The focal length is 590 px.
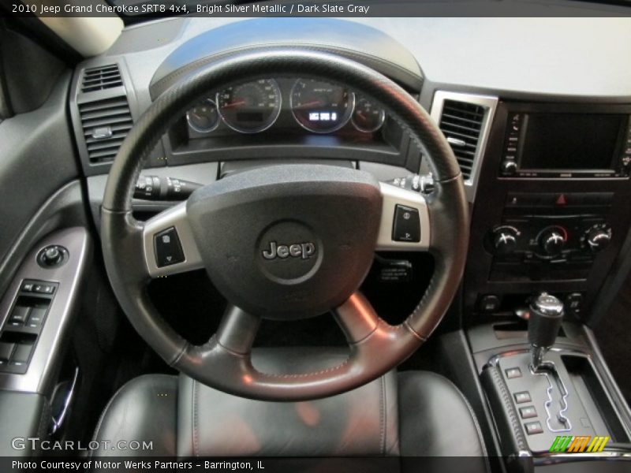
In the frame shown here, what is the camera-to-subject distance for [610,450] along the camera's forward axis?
120 centimetres

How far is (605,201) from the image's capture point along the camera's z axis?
1364 millimetres

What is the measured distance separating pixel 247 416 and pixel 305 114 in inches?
26.7

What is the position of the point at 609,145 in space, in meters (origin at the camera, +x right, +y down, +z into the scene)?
(0.65, -0.20, 1.31)

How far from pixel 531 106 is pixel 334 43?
1.45ft

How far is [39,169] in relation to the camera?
4.11 feet

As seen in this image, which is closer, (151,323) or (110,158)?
(151,323)

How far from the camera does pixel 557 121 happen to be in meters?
1.27

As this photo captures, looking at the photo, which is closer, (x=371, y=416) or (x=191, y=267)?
(x=191, y=267)

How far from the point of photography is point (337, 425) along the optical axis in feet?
3.84

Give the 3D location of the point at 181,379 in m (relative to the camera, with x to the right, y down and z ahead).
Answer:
(-0.28, 0.30, 1.23)

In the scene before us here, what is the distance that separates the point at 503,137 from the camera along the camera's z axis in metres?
1.27

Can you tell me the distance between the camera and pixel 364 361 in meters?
0.99

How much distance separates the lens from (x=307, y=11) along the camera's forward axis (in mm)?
1433

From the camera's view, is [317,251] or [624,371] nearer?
[317,251]

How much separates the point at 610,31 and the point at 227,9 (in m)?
0.95

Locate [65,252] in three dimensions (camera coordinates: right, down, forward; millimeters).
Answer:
(-543, 35, 1273)

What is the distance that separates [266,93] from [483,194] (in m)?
0.54

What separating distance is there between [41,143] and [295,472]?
861mm

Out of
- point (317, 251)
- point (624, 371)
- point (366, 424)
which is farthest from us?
point (624, 371)

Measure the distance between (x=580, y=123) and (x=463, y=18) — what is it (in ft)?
1.35

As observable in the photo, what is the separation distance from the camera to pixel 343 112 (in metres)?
1.35

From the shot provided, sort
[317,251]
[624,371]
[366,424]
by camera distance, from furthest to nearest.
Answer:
[624,371], [366,424], [317,251]
